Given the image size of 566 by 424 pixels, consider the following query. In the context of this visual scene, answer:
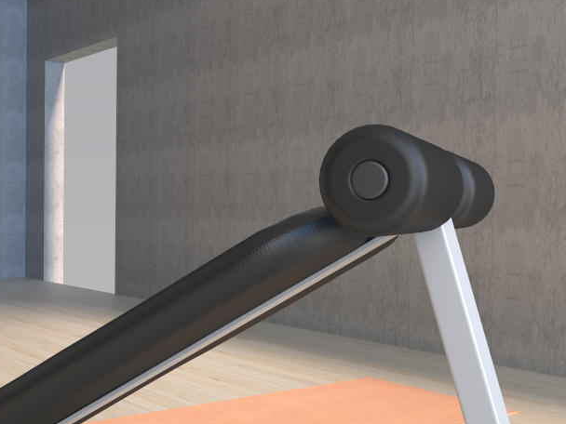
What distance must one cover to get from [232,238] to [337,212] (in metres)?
4.74

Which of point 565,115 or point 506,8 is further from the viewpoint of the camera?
point 506,8

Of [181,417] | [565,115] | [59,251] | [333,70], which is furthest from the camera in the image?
[59,251]

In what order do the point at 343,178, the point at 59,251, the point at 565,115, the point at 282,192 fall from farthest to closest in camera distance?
the point at 59,251, the point at 282,192, the point at 565,115, the point at 343,178

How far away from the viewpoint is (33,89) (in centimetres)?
793

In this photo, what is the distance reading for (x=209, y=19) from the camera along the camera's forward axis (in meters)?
5.55

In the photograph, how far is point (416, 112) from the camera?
4.10 meters

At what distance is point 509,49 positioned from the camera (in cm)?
368

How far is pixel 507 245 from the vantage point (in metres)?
3.67

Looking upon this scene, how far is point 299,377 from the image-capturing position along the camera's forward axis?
3.38 meters

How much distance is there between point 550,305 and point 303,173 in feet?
5.70

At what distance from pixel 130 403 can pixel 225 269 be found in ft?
7.71

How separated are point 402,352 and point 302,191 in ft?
3.99

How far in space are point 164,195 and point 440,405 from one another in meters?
3.49

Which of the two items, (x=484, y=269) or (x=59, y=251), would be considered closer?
(x=484, y=269)

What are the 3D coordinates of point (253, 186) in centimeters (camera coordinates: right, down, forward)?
(-18, -16, 515)

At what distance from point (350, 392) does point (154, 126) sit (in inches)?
138

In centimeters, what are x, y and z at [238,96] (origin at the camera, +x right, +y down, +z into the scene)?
(-28, -74, 528)

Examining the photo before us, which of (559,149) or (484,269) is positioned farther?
(484,269)

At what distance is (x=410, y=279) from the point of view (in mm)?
4122

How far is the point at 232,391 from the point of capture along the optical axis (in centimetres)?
309

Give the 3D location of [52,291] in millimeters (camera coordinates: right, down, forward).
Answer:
(-1879, 650, 6708)

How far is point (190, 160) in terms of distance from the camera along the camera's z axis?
5723 millimetres
